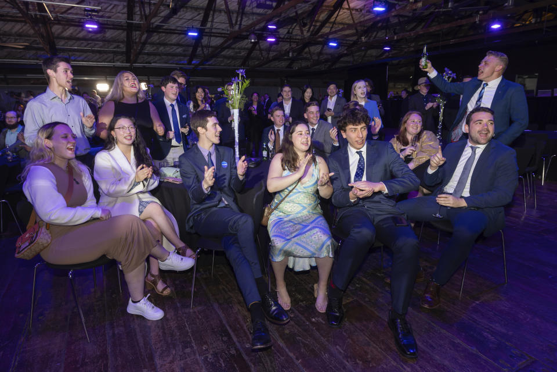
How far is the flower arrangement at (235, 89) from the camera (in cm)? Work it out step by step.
Edges: (242, 68), (231, 109)
Actual size ≈ 34.6 cm
Size in the image = √((242 − 231)² + (109 − 68)²) = 42 px
Focal length ≈ 320 px
Depth = focal length × actual size / size in the image = 320 × 34.6 / 42 = 263.6 cm
